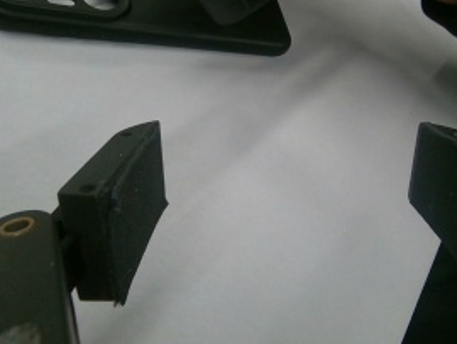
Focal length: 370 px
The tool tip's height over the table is 7 centimetres.
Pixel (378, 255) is 0 centimetres above the table.
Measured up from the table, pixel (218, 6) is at 4 centimetres.
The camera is 16 centimetres above the table.
